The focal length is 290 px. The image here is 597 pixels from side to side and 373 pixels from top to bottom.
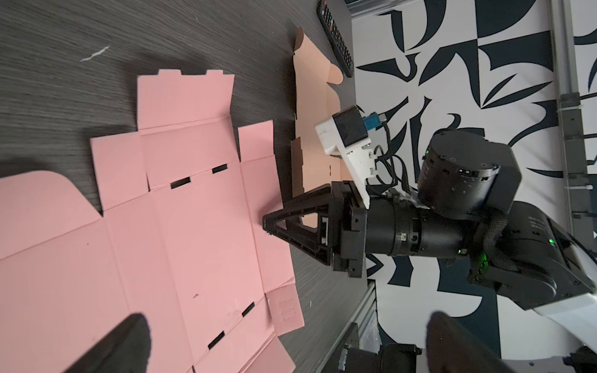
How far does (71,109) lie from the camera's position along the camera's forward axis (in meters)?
0.171

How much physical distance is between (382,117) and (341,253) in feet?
2.052

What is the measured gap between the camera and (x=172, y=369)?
0.775ft

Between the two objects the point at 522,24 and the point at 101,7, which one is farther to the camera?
the point at 522,24

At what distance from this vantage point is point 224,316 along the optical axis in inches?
11.32

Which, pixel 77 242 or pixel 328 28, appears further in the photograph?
pixel 328 28

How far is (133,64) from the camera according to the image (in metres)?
0.208

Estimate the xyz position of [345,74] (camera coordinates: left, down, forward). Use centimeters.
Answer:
(-11.3, -25.6, 69.3)

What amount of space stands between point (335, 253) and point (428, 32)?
714 mm

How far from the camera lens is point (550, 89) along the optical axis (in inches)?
25.88

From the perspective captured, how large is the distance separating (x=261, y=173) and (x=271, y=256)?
0.091 metres

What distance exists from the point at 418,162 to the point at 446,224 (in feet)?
1.749

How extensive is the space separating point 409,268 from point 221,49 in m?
0.723

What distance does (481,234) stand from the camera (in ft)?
0.911

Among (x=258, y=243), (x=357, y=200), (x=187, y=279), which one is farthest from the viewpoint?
(x=258, y=243)

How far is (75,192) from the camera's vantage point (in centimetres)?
17.4

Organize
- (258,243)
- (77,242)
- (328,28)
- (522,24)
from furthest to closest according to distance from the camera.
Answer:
1. (522,24)
2. (328,28)
3. (258,243)
4. (77,242)

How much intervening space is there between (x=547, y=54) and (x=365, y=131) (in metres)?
0.660

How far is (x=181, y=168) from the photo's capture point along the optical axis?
247mm

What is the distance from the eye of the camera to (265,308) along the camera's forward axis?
342 millimetres

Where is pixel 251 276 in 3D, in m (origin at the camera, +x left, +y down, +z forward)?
(0.053, 0.092, 0.324)

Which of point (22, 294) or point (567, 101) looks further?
point (567, 101)

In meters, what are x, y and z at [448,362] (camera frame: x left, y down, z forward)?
(-0.042, 0.046, 0.088)
